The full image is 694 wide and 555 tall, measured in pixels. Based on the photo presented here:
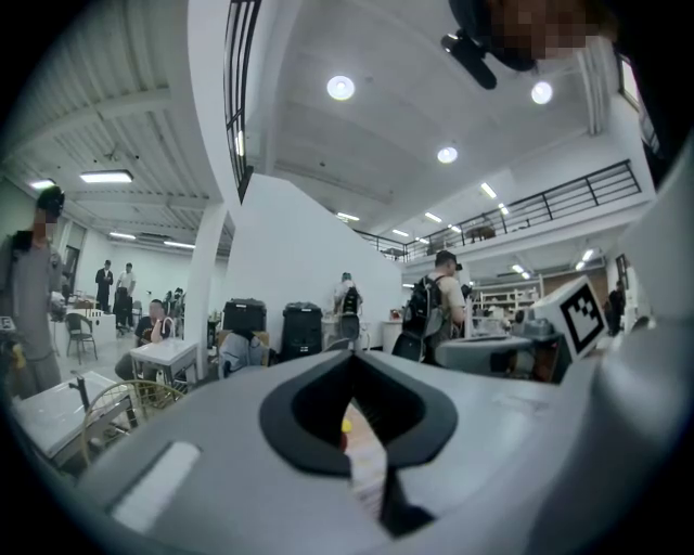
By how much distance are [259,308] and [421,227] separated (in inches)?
339.23

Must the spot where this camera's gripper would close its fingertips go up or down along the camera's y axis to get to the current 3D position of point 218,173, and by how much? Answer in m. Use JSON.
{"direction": "up", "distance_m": 1.112}

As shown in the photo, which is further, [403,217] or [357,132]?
[403,217]

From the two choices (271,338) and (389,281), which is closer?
(271,338)

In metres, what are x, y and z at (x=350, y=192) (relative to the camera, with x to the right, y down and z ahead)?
(0.187, -3.322, 6.750)

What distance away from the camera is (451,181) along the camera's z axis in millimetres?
5090

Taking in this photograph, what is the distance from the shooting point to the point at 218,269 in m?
4.084

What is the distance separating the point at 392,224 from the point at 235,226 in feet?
23.565

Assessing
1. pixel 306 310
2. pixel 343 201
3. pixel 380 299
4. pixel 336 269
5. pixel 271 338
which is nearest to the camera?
pixel 306 310

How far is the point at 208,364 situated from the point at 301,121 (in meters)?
6.081

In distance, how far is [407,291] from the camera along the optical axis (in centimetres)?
718.0

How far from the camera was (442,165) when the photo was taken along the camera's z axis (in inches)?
178.47

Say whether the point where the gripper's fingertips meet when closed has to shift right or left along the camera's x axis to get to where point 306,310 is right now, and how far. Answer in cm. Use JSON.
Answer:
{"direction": "left", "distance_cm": 57.2}

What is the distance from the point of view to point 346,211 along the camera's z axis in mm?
8206

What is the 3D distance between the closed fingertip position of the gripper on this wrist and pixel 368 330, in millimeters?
3588

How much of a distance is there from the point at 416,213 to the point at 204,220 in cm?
758.5

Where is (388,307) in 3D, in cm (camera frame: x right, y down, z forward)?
(105.3, 98.7, 391.4)

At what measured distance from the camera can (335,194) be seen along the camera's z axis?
22.780ft

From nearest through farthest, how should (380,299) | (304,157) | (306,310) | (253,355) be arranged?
1. (253,355)
2. (306,310)
3. (380,299)
4. (304,157)

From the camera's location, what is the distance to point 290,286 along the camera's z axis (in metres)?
2.854

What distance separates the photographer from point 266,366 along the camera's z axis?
137.4cm

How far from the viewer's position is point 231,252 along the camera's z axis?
2.483 metres

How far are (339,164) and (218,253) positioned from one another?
5056 mm

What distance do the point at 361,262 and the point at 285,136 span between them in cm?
471.7

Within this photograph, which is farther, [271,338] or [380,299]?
[380,299]

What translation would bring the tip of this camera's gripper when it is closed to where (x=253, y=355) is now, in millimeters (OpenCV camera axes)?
(-932, 813, 1255)

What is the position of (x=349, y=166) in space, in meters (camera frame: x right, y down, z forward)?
(0.116, -3.718, 5.373)
